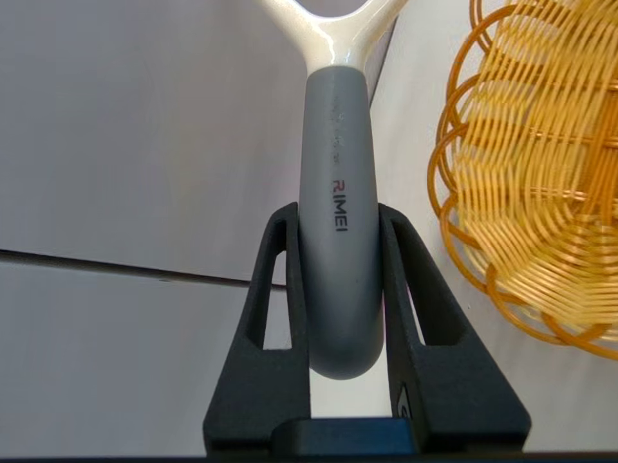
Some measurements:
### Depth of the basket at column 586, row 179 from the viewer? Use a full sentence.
The depth of the basket at column 586, row 179 is 166 mm.

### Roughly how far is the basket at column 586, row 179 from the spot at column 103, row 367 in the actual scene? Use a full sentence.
The distance of the basket at column 586, row 179 from the spot at column 103, row 367 is about 213 mm.

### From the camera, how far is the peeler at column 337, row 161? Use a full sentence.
The peeler at column 337, row 161 is at a depth of 112 mm.

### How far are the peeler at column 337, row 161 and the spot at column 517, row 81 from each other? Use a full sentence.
Going straight from the peeler at column 337, row 161 to the spot at column 517, row 81 covers 116 mm.

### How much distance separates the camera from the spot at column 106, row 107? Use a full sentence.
The z-distance from the camera to the spot at column 106, row 107 is 152 mm.

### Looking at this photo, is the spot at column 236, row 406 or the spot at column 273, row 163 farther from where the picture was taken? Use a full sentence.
Between the spot at column 236, row 406 and the spot at column 273, row 163, the more distant from the lens is the spot at column 273, row 163.

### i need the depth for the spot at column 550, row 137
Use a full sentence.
From the lens, the spot at column 550, row 137 is about 175 mm away.

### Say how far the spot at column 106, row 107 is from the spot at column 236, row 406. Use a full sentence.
The spot at column 106, row 107 and the spot at column 236, row 406 sit about 129 mm from each other.

